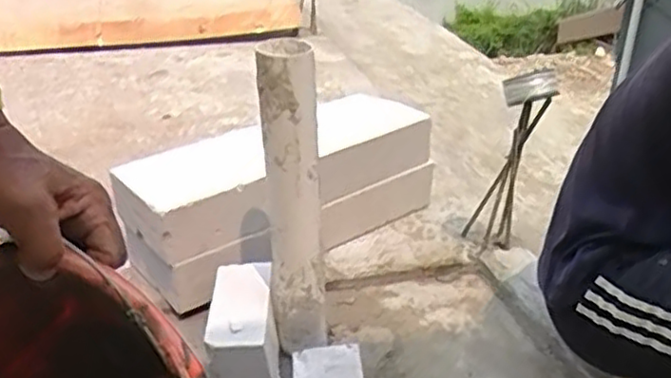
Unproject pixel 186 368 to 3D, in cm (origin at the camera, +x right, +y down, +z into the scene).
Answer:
(-8.7, 10.6, 41.0)

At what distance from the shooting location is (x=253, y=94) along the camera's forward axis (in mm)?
2233

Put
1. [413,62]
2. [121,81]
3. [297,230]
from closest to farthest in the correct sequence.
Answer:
[297,230] → [121,81] → [413,62]

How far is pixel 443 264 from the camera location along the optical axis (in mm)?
1347

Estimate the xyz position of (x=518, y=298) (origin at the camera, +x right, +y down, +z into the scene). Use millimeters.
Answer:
(323, 194, 1231)

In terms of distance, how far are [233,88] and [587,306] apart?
5.159 feet

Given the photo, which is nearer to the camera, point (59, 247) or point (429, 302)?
point (59, 247)

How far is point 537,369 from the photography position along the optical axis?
1.113 meters

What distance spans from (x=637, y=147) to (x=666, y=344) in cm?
26.7

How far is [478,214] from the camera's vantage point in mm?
1425

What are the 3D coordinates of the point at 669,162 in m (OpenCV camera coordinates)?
(0.413, -0.032, 0.863)

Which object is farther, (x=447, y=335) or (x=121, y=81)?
(x=121, y=81)

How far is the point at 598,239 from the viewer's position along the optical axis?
863 mm

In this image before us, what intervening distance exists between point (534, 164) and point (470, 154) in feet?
0.554

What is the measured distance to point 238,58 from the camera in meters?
2.503

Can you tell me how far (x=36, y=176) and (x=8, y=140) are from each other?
0.096 feet

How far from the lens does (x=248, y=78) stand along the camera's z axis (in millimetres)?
2397

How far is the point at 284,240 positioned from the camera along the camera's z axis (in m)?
1.023

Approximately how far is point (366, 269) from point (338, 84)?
3.428 feet

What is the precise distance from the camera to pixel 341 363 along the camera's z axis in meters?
1.012

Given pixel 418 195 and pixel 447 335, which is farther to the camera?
pixel 418 195

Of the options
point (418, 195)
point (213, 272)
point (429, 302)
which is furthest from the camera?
point (418, 195)

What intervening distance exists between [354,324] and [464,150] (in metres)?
0.855
